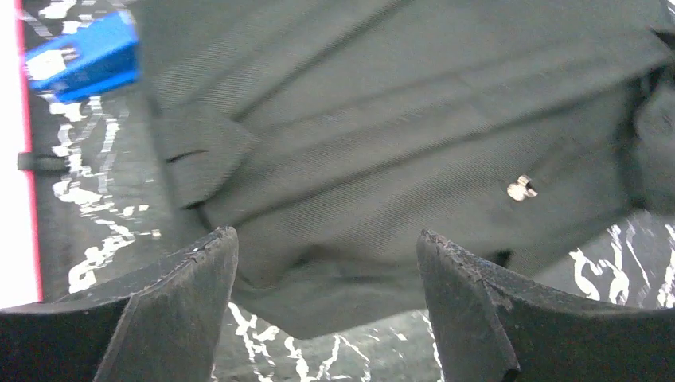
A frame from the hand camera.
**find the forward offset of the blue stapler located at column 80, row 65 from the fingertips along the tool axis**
133 millimetres

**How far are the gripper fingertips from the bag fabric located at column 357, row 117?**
92 millimetres

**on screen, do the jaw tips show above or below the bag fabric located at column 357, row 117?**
below

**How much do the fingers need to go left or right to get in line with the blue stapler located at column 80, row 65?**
left: 168 millimetres

